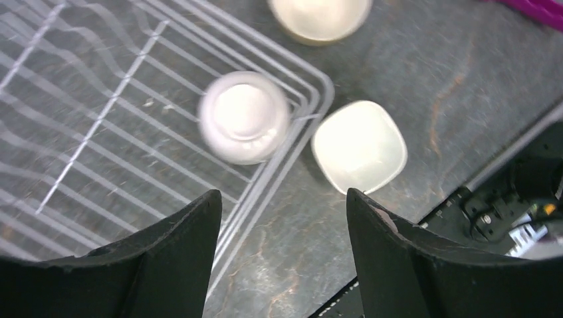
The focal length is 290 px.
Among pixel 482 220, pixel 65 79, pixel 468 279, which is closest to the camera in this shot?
pixel 468 279

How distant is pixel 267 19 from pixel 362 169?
0.231m

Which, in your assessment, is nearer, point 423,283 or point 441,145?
point 423,283

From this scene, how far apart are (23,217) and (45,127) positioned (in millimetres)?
113

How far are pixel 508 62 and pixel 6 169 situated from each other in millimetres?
679

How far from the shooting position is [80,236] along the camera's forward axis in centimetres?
36.0

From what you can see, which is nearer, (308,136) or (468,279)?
(468,279)

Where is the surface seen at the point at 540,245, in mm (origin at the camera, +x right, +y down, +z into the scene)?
(374, 126, 404)

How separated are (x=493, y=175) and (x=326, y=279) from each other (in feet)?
0.910

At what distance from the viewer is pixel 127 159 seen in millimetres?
364

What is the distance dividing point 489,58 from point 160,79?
454 mm

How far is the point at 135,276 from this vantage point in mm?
65

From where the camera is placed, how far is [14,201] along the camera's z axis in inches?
13.95

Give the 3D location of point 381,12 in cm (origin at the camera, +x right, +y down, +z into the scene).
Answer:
(13.7, -20.1, 39.0)

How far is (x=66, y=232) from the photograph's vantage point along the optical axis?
0.359 metres

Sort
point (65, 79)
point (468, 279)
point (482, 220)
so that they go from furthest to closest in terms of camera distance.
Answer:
point (482, 220) > point (65, 79) > point (468, 279)

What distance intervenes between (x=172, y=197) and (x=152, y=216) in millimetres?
35

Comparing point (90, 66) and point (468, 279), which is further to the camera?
point (90, 66)

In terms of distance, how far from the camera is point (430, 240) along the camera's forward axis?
8.2cm

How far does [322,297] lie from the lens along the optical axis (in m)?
0.382

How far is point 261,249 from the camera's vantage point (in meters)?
0.377

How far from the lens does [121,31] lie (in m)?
0.364

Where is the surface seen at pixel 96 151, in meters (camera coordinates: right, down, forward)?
(-0.231, -0.010, 0.362)
